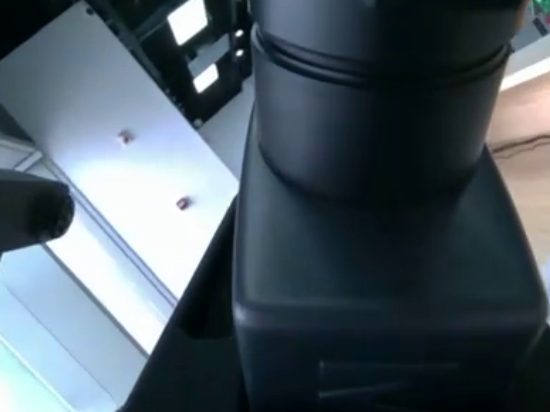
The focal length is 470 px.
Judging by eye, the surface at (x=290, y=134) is 2.5 inches from the camera.
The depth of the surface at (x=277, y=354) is 2.4 inches.
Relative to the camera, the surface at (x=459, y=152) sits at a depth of 2.5 inches.
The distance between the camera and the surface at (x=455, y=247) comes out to 2.4 inches.
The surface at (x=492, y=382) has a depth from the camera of 2.4 inches.
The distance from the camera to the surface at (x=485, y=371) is 2.4 inches.
